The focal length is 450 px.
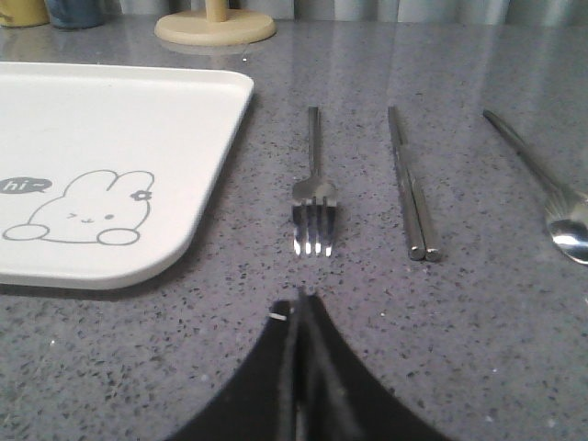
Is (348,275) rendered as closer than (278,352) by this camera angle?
No

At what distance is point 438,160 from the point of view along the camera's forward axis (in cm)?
29.7

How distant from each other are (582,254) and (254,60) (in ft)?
1.194

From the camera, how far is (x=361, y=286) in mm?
199

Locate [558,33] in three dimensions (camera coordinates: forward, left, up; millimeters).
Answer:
(584, -342, 226)

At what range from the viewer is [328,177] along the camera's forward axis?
0.277 m

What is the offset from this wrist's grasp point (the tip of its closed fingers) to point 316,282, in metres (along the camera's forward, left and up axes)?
(0.084, -0.008, 0.000)

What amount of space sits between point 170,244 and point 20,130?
0.201 meters

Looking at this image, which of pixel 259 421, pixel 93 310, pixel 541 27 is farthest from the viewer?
pixel 541 27

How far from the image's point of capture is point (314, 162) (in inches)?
11.42

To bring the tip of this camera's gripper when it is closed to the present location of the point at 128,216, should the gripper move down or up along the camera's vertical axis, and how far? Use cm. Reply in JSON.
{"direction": "up", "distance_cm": 2.9}

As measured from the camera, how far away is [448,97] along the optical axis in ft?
1.286

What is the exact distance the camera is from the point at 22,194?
0.255m

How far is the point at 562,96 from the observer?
0.394 m

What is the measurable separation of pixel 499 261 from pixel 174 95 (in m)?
0.287

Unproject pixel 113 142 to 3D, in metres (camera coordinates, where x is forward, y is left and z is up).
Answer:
(0.310, 0.121, 0.046)

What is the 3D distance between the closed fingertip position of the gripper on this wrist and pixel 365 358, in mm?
61

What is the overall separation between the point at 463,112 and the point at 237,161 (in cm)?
19.3

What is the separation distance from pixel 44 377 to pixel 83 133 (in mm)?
205

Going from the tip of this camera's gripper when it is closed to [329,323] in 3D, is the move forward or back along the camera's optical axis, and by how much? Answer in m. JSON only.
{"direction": "back", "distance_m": 0.019}

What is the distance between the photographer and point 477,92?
0.403 meters

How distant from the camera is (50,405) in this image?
15.2 centimetres

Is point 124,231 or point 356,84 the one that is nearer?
point 124,231

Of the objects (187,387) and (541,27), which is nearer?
(187,387)

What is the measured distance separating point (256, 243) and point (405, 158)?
0.123 metres

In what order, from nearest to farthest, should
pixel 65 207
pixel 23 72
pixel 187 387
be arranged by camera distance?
pixel 187 387 → pixel 65 207 → pixel 23 72

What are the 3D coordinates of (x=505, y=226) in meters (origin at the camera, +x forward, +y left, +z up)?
(0.237, -0.112, -0.009)
